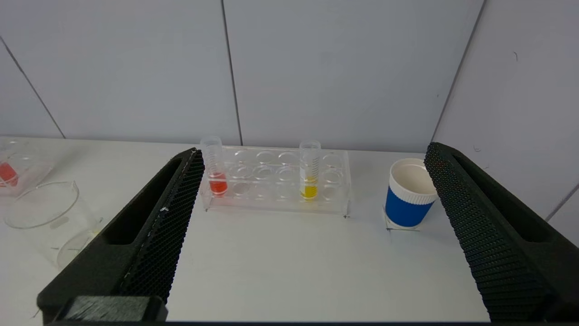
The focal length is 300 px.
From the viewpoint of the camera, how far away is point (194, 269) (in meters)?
0.410

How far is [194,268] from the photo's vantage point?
0.410m

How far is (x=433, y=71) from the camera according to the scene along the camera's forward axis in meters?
0.510

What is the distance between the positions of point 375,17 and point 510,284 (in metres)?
0.470

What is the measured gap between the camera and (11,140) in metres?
0.649

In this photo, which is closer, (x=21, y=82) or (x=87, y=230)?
(x=87, y=230)

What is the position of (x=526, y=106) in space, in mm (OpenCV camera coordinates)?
(285, -74, 355)

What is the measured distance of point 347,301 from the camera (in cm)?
37.6

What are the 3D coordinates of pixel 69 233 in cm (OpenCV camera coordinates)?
(-28.2, 8.4, 37.0)

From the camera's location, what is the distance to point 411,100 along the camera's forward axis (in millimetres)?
548

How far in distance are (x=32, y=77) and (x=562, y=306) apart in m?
0.766

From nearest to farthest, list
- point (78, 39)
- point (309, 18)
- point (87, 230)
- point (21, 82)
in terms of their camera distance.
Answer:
point (87, 230), point (309, 18), point (78, 39), point (21, 82)

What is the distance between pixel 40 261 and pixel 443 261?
0.577 metres

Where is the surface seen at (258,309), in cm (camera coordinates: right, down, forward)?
(-4.1, 17.9, 36.9)

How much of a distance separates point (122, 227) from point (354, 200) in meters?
0.452

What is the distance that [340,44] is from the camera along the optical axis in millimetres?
488

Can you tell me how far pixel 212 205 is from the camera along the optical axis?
0.497m

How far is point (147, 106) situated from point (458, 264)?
610 mm

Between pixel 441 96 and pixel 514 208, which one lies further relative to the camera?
pixel 441 96

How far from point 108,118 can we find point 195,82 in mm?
221

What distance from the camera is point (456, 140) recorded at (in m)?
0.515

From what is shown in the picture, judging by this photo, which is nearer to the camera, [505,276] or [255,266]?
[505,276]

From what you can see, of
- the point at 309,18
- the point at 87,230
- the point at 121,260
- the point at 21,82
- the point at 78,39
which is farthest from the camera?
the point at 21,82
